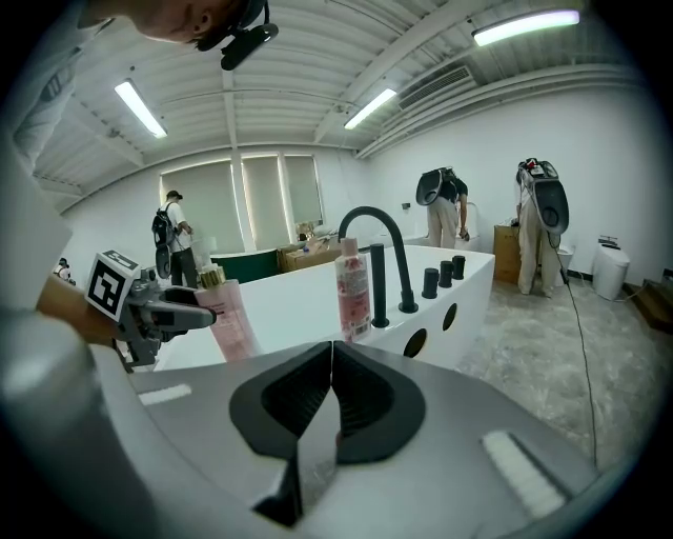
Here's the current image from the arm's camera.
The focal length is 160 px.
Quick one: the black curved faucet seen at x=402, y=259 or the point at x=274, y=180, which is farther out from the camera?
point at x=274, y=180
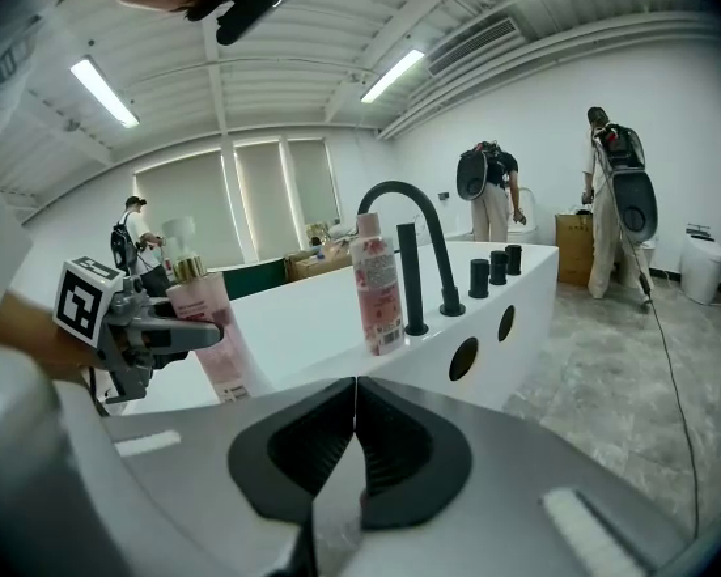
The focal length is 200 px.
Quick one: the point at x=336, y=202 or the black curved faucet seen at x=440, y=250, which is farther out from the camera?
point at x=336, y=202
